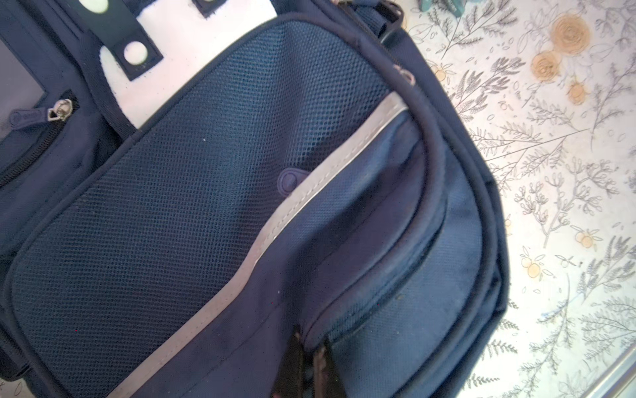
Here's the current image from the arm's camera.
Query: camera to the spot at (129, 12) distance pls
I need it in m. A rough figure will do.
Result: Roughly 0.14 meters.
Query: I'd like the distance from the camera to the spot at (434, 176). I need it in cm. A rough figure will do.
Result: It's about 8 centimeters away.
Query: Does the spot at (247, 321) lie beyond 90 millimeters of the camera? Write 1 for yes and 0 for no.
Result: 1
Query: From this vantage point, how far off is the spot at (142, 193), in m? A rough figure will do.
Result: 0.13 meters.
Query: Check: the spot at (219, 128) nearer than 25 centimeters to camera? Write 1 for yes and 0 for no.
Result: 1
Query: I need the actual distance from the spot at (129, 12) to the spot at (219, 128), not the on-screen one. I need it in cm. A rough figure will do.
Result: Around 9 centimeters, point to point.
